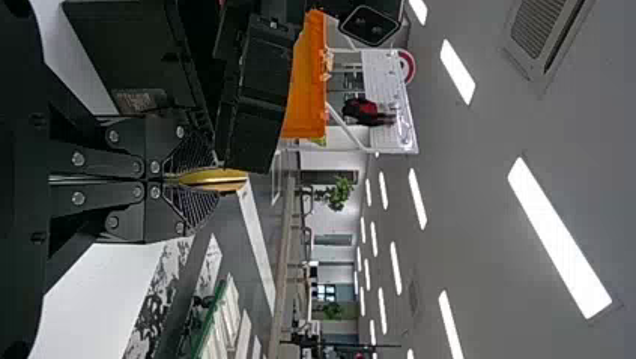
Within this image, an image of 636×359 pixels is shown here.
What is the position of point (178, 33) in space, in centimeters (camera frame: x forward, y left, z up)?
(41.1, 17.6, 18.4)

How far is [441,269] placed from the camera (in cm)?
476.5

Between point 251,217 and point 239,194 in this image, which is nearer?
point 239,194

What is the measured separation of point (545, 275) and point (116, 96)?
2963mm

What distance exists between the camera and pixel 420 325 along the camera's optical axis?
5.772m

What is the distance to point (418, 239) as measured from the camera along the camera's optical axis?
5.896 meters

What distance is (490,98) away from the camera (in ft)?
11.163

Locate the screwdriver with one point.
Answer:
(212, 179)

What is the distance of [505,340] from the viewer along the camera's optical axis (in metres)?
2.986

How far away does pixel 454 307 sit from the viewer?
13.859ft

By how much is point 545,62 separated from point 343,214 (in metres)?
7.835

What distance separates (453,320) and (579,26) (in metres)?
3.543

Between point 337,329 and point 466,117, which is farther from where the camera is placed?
point 337,329

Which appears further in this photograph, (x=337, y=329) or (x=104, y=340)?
(x=337, y=329)

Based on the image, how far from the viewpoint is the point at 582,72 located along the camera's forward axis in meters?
2.124

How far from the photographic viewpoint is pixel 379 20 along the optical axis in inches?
11.81

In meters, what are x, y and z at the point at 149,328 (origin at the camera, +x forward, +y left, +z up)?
(2.002, 1.030, -0.912)

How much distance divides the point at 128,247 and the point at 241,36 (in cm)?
44.4
